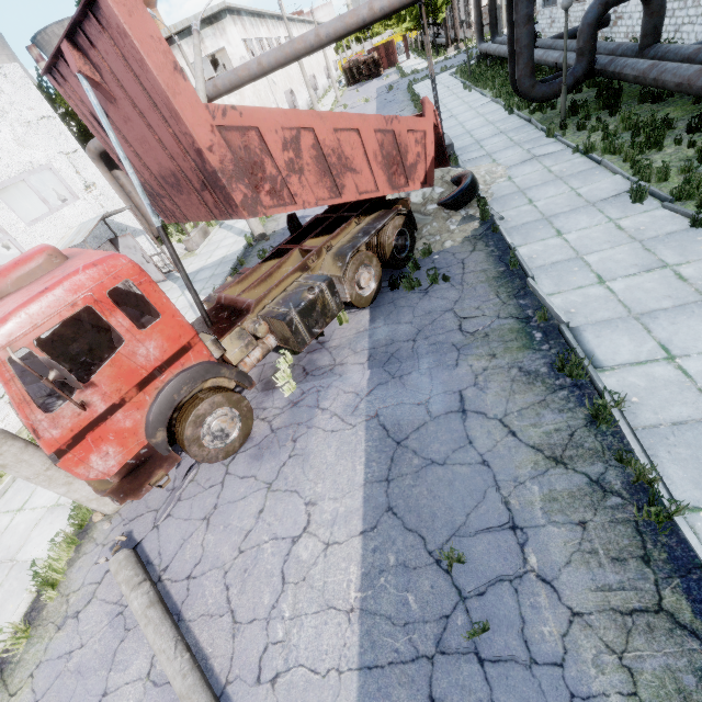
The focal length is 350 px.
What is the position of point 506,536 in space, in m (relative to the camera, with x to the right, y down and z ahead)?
(1.75, 2.10, 3.96)

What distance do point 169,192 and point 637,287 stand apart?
8.28m

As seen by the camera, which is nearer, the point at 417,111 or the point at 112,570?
the point at 112,570

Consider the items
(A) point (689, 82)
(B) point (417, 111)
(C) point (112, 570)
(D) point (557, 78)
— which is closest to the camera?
(C) point (112, 570)

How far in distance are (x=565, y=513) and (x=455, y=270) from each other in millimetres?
5657

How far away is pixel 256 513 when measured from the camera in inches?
210

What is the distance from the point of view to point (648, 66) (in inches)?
400

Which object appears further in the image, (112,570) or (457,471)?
(112,570)

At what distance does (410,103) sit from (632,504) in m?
29.9

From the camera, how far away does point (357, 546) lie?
4.48 metres

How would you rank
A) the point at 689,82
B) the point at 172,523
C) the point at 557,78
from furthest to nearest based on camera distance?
1. the point at 557,78
2. the point at 689,82
3. the point at 172,523

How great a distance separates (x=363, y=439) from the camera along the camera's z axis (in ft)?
18.5

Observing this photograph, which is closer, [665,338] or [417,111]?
[665,338]

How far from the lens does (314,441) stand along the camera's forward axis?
596 centimetres

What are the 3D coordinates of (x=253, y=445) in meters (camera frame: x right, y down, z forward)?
(-1.76, 1.72, 6.36)

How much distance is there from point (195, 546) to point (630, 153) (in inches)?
508

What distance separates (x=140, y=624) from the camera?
4406 millimetres

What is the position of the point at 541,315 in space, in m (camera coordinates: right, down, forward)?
(3.31, -0.62, 6.11)

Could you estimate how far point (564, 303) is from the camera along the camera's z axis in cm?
629

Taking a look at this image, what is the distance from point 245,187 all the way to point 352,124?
8.78ft

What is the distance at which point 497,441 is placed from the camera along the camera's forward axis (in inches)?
191

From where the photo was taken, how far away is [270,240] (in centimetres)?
1433

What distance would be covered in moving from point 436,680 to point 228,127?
6.90 meters
